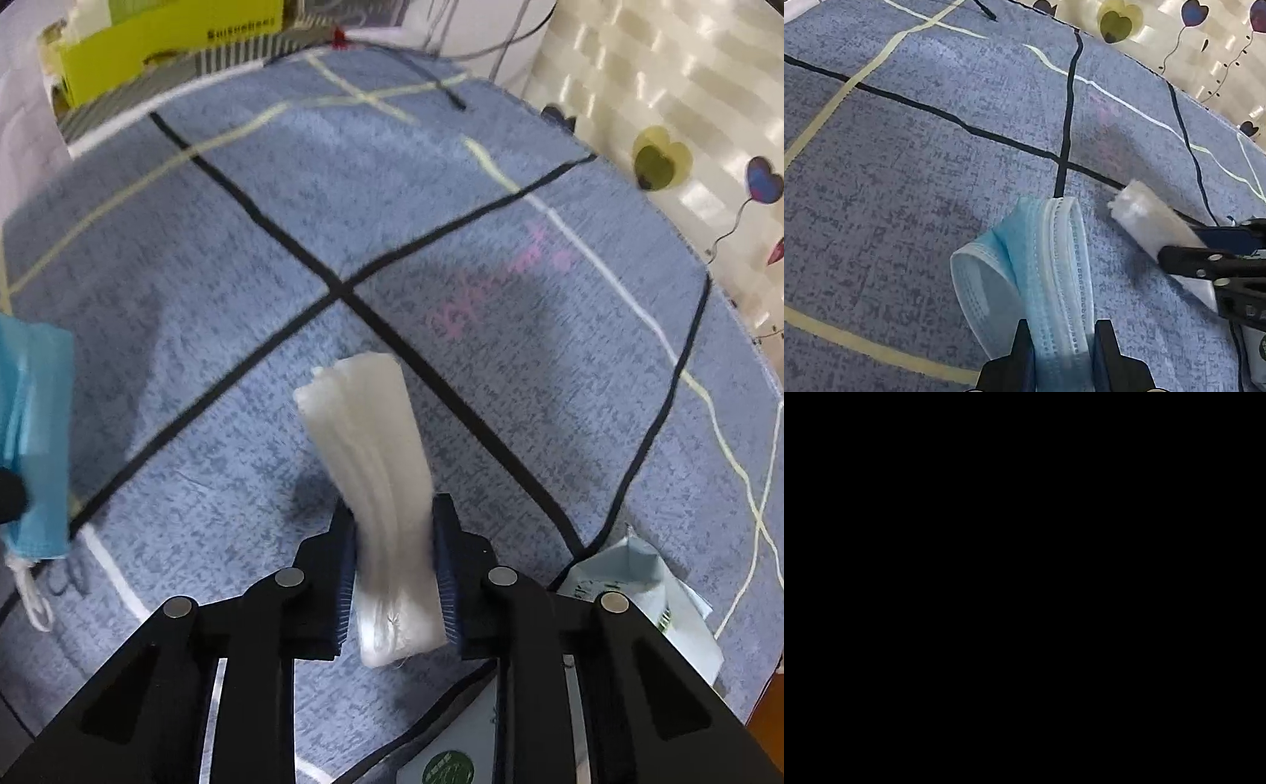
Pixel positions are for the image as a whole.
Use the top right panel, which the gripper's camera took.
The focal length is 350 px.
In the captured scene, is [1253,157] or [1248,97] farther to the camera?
[1248,97]

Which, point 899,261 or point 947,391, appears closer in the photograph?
point 947,391

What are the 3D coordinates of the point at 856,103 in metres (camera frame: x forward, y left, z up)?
(0.211, 0.112, 0.063)

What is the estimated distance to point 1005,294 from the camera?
0.112 meters

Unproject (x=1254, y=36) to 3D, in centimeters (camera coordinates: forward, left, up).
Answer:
(50.1, -40.6, 31.2)

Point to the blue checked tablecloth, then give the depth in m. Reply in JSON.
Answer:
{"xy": [833, 199], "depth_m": 0.165}

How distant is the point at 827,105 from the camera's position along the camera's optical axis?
0.656 feet

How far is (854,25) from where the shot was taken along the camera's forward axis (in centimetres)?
26.6

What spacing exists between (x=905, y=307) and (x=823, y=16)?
0.279 meters

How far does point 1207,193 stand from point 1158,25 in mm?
284

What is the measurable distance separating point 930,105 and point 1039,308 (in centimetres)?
18.3

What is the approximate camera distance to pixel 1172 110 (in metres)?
0.437

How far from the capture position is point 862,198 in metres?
0.172

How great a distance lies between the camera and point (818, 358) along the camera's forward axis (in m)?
0.116

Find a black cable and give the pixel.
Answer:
(988, 13)

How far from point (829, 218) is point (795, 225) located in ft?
0.060

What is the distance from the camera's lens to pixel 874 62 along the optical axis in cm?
24.3

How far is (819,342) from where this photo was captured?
120 mm

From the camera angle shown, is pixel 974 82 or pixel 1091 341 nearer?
pixel 1091 341
